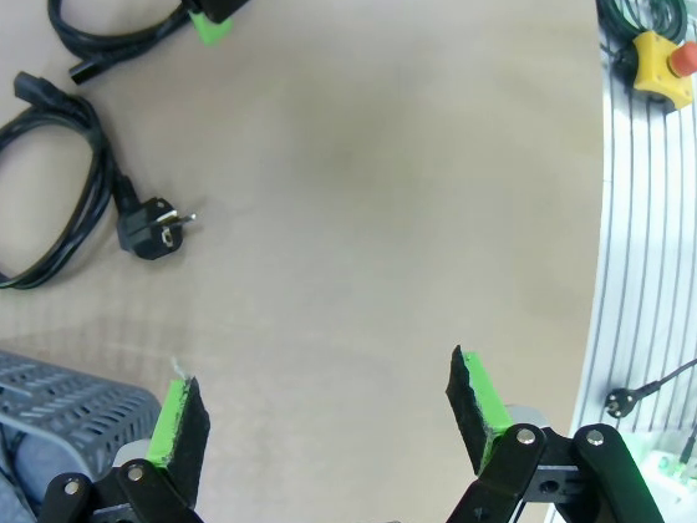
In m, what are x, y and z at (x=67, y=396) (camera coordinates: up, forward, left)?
(-0.085, 0.236, 0.175)

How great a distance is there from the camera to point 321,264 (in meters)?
0.297

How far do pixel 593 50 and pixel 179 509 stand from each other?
400 mm

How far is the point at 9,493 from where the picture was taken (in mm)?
282

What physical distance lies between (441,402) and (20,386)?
0.281m

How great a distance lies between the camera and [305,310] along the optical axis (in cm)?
29.6

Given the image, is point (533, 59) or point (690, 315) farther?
point (690, 315)

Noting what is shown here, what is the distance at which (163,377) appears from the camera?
0.292 meters

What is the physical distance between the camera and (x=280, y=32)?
0.297 metres

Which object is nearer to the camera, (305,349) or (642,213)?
(305,349)

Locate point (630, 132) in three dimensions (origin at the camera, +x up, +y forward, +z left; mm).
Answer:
(156, 459, -343)

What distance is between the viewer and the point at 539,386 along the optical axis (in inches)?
11.91

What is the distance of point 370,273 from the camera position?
11.74 inches

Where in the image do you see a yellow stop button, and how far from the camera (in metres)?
(664,59), 0.404 metres

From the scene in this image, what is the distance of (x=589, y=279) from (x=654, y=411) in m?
0.303

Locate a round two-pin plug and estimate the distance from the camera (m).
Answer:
[145,227], 0.261 m

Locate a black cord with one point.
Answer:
(3,465)

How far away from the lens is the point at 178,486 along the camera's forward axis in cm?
9.2

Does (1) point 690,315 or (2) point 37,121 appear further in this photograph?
(1) point 690,315

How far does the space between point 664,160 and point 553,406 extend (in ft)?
1.221
